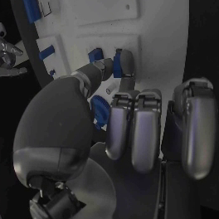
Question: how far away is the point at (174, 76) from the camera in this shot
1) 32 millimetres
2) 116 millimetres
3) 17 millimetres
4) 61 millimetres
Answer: 2) 116 millimetres

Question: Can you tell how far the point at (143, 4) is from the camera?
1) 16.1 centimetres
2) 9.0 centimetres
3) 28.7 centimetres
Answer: 2) 9.0 centimetres

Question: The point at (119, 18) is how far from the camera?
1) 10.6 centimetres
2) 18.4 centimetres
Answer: 1) 10.6 centimetres

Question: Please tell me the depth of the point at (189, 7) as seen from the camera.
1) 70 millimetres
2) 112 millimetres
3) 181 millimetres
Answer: 1) 70 millimetres

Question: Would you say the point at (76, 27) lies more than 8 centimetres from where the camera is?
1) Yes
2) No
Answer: 1) Yes

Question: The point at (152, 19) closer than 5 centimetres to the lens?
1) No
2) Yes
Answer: 1) No

